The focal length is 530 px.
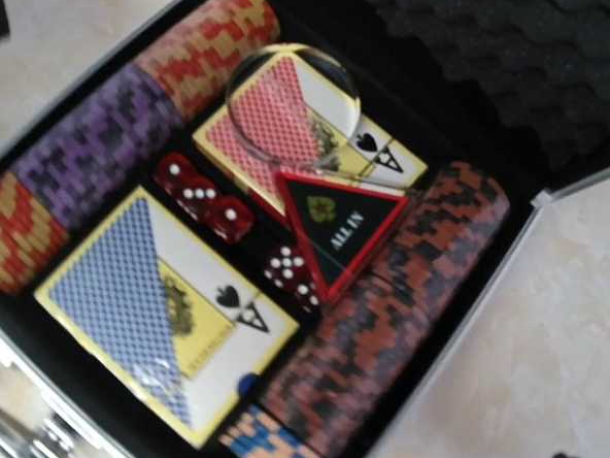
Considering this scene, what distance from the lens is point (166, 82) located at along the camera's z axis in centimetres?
21.7

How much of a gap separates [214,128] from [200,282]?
0.070 meters

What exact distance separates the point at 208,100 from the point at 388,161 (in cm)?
8.7

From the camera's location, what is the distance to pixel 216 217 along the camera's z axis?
9.09 inches

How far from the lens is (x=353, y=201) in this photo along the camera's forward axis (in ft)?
0.748

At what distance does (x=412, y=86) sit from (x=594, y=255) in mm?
145

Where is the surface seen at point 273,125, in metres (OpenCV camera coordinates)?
(-0.014, -0.046, 0.233)

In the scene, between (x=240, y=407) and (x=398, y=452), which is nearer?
(x=240, y=407)

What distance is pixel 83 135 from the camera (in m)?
0.203

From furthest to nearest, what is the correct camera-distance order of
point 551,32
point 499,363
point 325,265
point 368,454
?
point 499,363, point 325,265, point 368,454, point 551,32

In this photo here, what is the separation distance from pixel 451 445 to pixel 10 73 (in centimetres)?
29.2

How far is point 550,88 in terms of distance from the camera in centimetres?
19.7

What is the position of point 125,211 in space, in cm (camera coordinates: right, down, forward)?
(-7.6, -0.7, 21.6)

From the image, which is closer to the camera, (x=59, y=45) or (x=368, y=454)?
(x=368, y=454)

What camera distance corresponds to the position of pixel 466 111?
0.775ft

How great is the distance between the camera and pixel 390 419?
20.4 cm

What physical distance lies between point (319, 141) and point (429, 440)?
0.148 meters

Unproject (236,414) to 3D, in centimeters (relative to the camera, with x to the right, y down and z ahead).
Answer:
(-2.7, 7.3, 20.1)

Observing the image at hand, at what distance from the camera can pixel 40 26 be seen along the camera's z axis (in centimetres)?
26.2

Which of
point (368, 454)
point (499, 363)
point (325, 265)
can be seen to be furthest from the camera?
point (499, 363)

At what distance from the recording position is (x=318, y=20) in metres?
0.240

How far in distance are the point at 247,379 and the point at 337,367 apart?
0.037 meters

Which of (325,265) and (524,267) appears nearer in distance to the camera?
(325,265)
